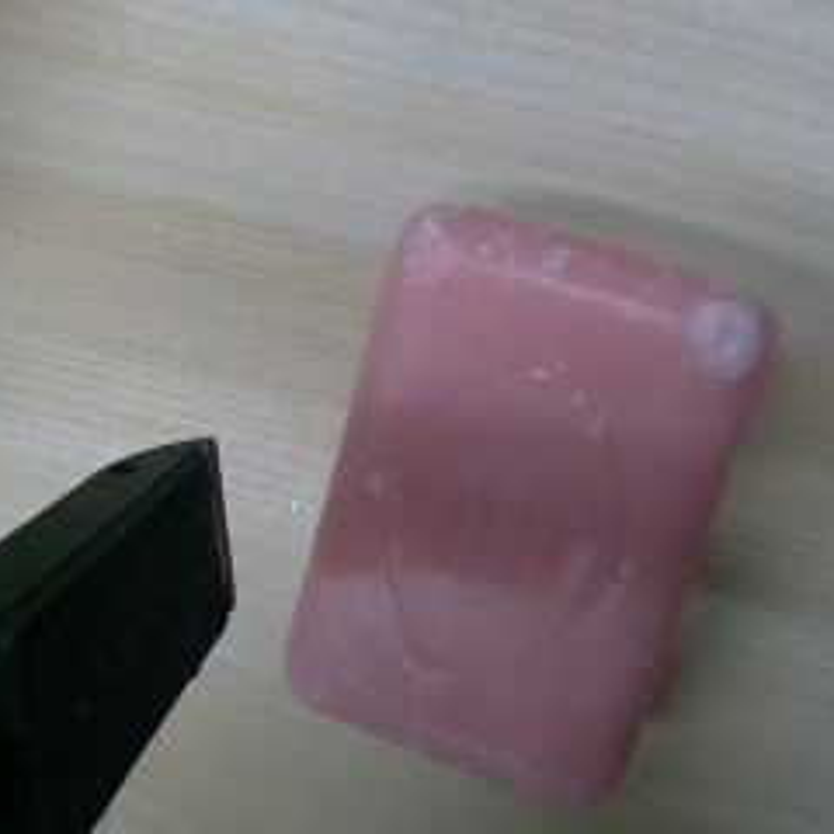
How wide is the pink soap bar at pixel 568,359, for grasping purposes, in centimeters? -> approx. 4.9 centimeters
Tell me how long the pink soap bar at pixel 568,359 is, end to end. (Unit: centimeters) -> approx. 7.4 centimeters
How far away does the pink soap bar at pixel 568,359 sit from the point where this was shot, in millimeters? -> approx. 96 millimeters
